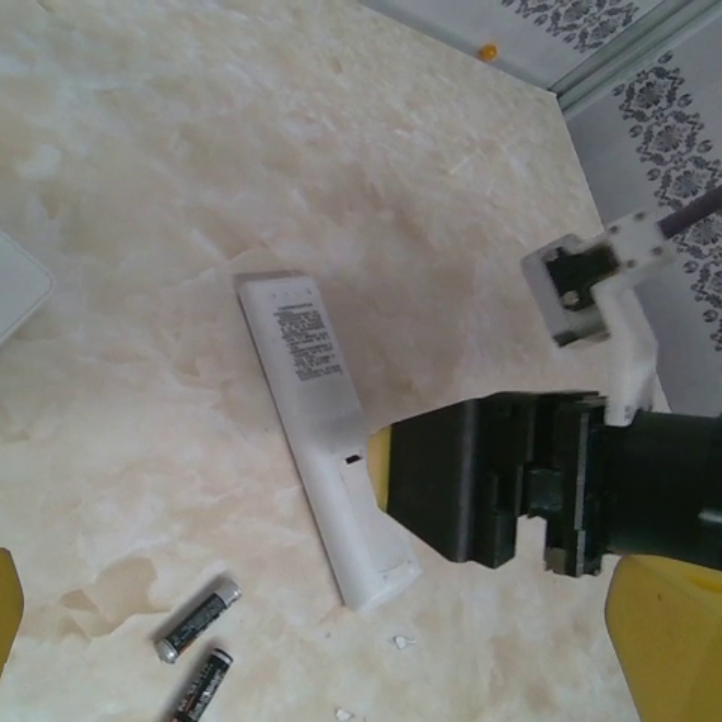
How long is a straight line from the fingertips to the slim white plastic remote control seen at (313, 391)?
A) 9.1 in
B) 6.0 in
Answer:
A
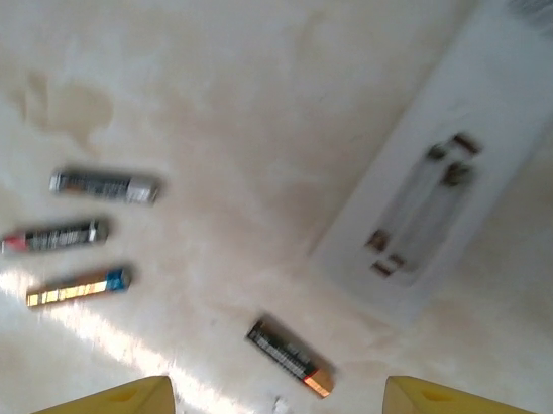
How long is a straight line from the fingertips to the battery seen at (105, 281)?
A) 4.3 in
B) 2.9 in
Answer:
A
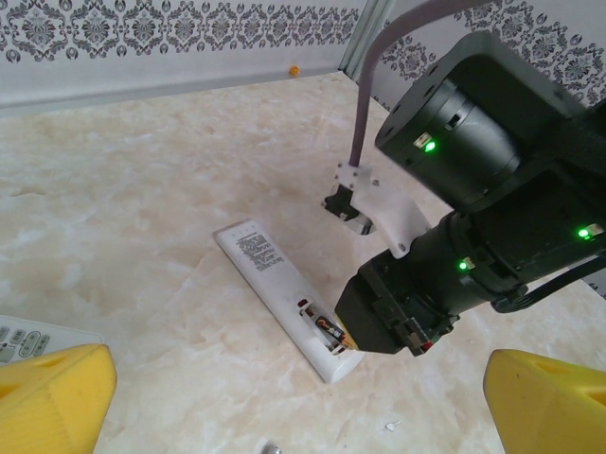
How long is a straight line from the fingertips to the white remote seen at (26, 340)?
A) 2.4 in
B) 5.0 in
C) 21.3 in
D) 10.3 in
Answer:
D
